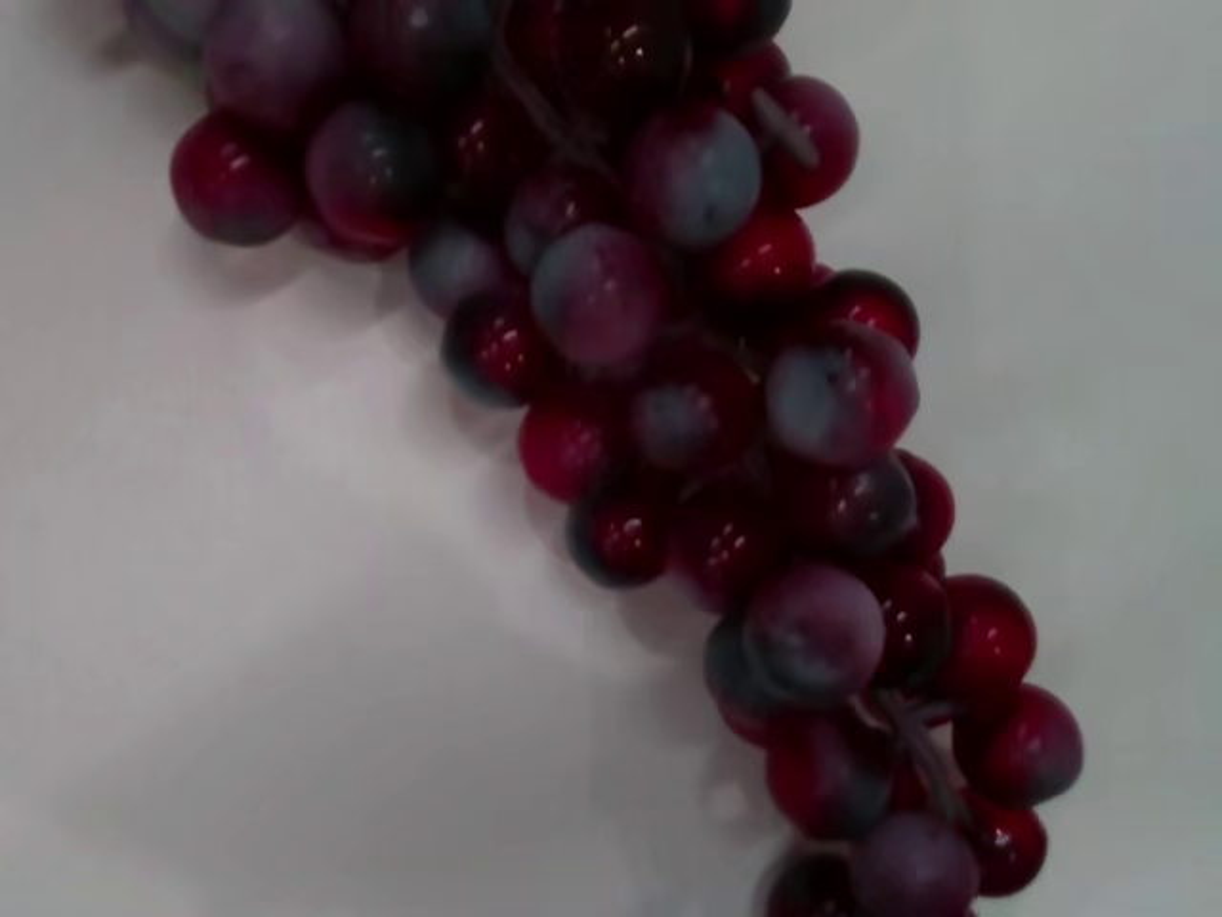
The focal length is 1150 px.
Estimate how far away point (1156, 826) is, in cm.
20.6
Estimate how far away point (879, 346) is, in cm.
14.5
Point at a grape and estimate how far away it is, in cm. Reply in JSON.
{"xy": [694, 161], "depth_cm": 14.5}
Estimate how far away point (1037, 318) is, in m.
0.21
